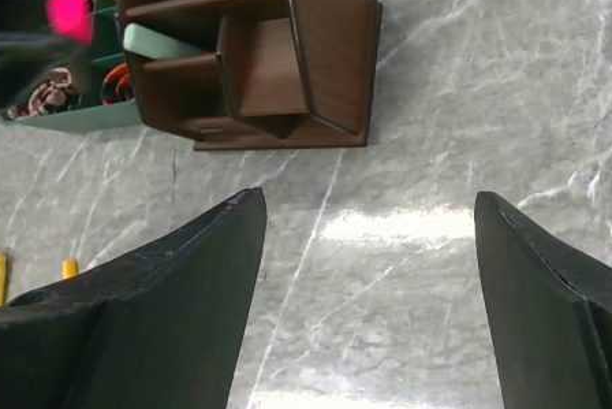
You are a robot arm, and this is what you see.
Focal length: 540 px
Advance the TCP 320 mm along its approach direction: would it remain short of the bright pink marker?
No
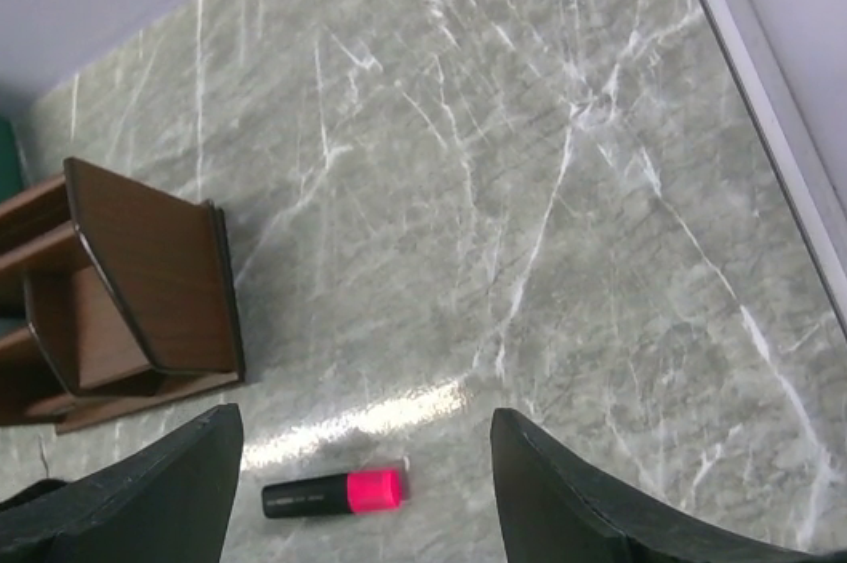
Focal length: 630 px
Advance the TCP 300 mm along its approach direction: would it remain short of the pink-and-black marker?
No
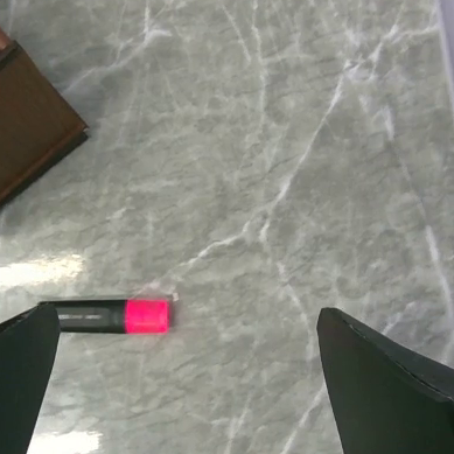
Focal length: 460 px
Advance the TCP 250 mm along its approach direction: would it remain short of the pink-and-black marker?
No
